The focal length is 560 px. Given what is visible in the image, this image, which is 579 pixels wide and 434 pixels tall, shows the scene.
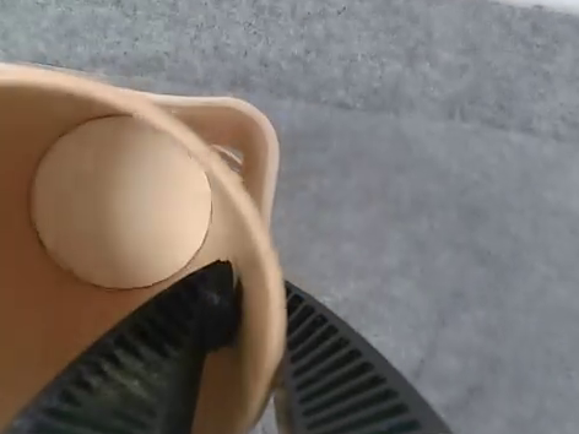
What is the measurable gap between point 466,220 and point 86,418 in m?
0.27

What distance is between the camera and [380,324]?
302 millimetres

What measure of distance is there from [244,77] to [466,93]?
13.4 cm

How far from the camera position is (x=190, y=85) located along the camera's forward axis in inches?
12.81

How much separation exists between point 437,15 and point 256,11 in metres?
0.11

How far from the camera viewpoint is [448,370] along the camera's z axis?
29.9cm

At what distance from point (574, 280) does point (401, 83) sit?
0.479 feet

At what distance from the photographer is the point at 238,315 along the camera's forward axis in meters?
0.12

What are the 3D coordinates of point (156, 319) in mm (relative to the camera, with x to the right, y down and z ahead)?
(-26, 20, 108)

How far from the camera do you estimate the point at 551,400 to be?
0.30 m

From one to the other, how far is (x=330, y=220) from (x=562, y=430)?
0.516 feet

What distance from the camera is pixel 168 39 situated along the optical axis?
330mm

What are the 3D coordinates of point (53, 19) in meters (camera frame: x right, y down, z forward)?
(-0.143, -0.120, 0.327)

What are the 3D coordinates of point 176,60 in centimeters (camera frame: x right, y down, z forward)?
(-6.8, -9.4, 32.8)

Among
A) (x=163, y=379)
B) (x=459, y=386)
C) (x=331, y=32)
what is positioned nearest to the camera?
(x=163, y=379)

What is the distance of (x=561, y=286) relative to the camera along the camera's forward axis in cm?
31.5

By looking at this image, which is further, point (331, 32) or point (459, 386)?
point (331, 32)

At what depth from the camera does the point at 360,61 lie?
0.34m

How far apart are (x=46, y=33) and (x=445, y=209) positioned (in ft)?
0.84

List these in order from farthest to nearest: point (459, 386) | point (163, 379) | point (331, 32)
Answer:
point (331, 32) → point (459, 386) → point (163, 379)

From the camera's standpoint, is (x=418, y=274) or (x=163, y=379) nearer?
(x=163, y=379)

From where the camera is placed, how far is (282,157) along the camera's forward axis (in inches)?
12.59

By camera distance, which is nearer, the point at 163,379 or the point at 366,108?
the point at 163,379
